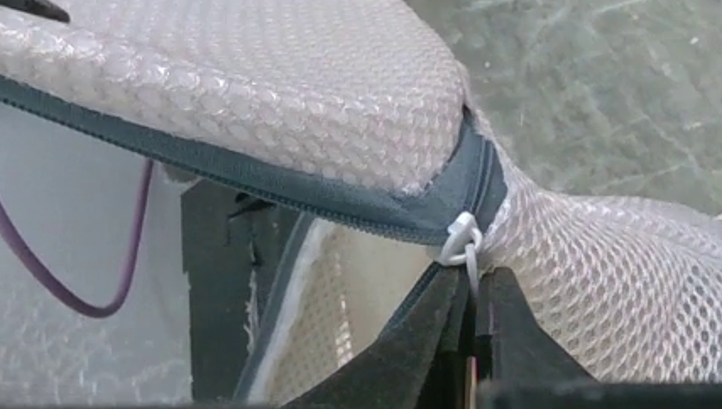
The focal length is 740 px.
Which is nearest the camera out of pixel x=237, y=200 and pixel x=71, y=289?
Pixel x=237, y=200 is in front.
Guess how far pixel x=114, y=125 is from the lens.
Pixel x=114, y=125 sits about 12.2 cm away.
Give me the range from the camera to pixel x=56, y=203.
Looks like 66.1 cm.
For my depth test, please say which of pixel x=207, y=386 and pixel x=288, y=190 is the farther object.
Pixel x=207, y=386 sits farther back.
What is the true 3D distance from pixel x=56, y=203 to pixel x=207, y=386?
I get 27.9 cm.
depth from camera for pixel x=213, y=278
Estimated at 49.2 cm.
Based on this photo, what's the distance between pixel x=71, y=289 and pixel x=213, y=278?
Roughly 15.8 cm in a straight line.
What's the distance between pixel x=114, y=125 and pixel x=237, y=200?
Roughly 38.1 cm.
